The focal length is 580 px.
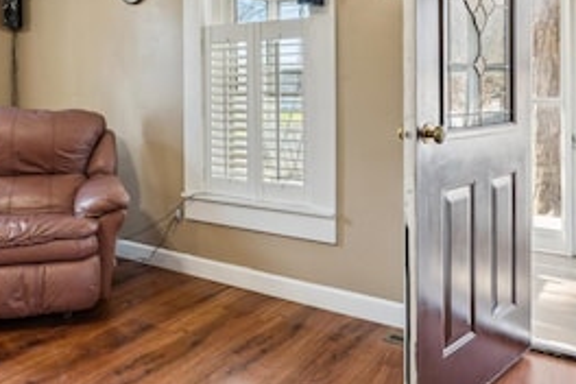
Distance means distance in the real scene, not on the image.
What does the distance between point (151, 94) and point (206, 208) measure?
2.63ft

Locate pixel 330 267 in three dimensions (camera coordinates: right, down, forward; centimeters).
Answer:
(19, 35, 297)

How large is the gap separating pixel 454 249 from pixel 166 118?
6.72 feet

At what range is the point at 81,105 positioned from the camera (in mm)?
3838

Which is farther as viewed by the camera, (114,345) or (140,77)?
(140,77)

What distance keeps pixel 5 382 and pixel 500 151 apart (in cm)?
203

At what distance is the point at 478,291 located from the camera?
219 cm

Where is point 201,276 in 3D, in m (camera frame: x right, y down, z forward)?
(-0.51, 0.46, 3.44)

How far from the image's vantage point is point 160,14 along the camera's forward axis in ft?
11.0

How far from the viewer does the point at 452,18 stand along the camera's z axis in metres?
1.96

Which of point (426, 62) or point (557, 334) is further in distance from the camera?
point (557, 334)

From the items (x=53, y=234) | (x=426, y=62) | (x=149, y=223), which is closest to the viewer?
(x=426, y=62)

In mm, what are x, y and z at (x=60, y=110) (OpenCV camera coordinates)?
(-1495, -545, 3638)

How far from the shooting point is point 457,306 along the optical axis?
2.06m

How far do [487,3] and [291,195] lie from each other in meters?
1.38

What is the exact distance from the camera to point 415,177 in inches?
69.8

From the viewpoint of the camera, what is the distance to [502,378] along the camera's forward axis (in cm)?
238

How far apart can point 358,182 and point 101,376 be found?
1.40 m

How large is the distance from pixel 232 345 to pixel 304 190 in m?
0.86

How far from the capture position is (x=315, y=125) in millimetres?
2909

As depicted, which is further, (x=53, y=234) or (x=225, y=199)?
(x=225, y=199)

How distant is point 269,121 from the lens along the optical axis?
3.09 m

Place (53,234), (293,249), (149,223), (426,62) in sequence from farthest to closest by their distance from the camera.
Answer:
1. (149,223)
2. (293,249)
3. (53,234)
4. (426,62)
